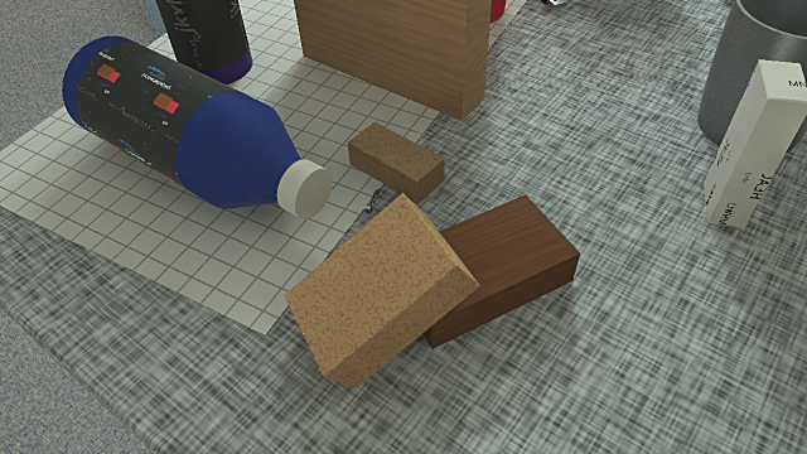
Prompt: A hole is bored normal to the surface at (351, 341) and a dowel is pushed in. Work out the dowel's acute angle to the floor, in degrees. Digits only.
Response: 61

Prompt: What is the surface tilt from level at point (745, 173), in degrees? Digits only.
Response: 90

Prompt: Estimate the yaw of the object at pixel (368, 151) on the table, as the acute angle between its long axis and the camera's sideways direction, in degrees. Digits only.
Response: 40

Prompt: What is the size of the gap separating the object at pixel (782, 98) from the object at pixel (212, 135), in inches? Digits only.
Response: 8.4

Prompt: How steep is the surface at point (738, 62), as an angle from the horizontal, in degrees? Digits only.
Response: 89

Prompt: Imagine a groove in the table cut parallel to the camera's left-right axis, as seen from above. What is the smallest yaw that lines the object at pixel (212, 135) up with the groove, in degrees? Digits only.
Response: 36

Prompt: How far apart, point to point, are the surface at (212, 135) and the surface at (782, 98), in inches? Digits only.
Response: 11.1

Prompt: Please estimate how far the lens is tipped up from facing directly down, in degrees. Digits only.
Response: 42

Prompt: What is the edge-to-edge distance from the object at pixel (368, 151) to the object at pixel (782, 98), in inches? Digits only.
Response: 6.1

